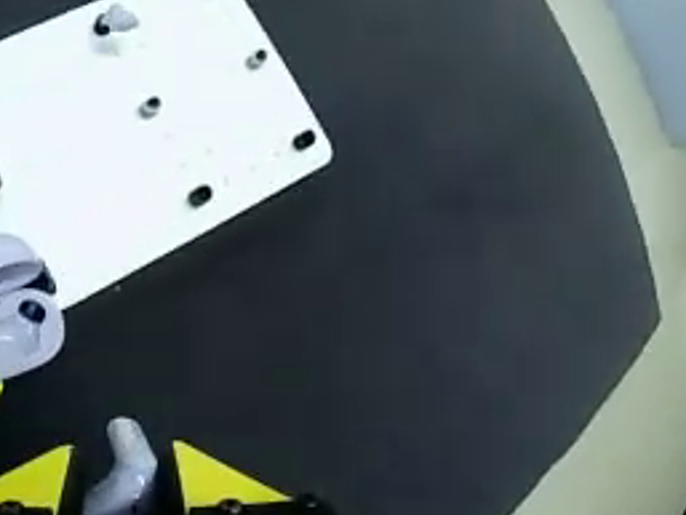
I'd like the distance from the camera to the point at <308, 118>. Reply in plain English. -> Looking through the camera, the point at <308, 118> is about 36.4 centimeters away.
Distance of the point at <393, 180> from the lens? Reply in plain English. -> Seen from the camera, the point at <393, 180> lies at a depth of 40.0 centimeters.
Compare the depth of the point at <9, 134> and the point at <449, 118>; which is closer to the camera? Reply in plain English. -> Between the point at <9, 134> and the point at <449, 118>, the one more in the foreground is the point at <9, 134>.
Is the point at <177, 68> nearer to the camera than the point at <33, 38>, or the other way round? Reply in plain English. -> Of the point at <33, 38> and the point at <177, 68>, the lower depth value goes to the point at <33, 38>.
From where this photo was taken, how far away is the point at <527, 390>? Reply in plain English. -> The point at <527, 390> has a depth from the camera of 45.7 centimeters.
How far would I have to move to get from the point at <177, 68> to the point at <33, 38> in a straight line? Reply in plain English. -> Going straight from the point at <177, 68> to the point at <33, 38> covers 9.0 centimeters.
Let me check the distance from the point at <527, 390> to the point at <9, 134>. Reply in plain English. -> The segment joining the point at <527, 390> and the point at <9, 134> has a length of 43.1 centimeters.
